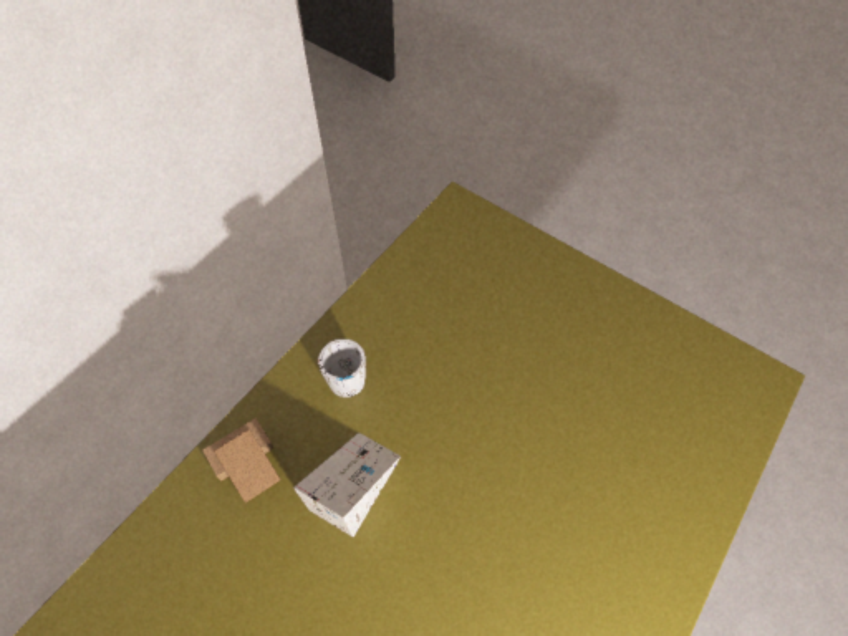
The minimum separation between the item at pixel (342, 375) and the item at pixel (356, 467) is 0.05 metres.
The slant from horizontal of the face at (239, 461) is 27°.
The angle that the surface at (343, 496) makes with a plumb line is 46°.
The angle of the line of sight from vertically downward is 30°.
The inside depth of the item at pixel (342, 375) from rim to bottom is 0.06 metres.
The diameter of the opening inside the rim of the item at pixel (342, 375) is 0.05 metres.
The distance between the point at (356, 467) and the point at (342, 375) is 0.15 metres.
